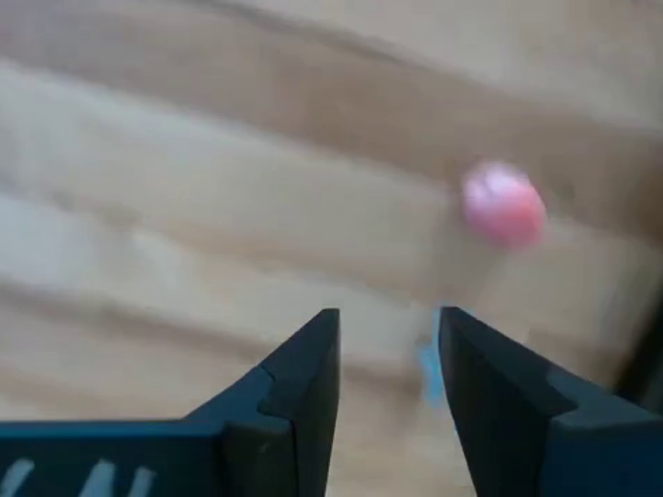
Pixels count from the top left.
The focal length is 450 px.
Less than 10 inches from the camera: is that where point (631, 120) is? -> Yes
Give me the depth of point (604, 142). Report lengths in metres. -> That's 0.18 metres.
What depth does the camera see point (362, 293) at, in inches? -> It's about 8 inches away.
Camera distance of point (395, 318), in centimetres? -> The depth is 21 centimetres.
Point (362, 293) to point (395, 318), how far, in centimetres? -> Best guess: 2 centimetres.
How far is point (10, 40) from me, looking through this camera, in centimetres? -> Approximately 17 centimetres.
